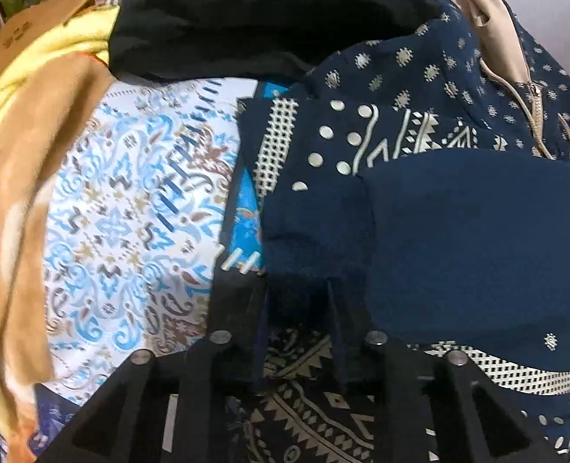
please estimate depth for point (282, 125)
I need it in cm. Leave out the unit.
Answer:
14.9
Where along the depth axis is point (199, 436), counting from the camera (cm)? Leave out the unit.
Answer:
4.5
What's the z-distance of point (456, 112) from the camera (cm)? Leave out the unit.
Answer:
14.0
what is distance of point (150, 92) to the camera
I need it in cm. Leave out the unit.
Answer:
16.5
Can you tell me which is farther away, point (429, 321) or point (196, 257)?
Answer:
point (196, 257)
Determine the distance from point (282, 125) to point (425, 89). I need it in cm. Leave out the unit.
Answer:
9.6
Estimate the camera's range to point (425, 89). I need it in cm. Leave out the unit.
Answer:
13.7
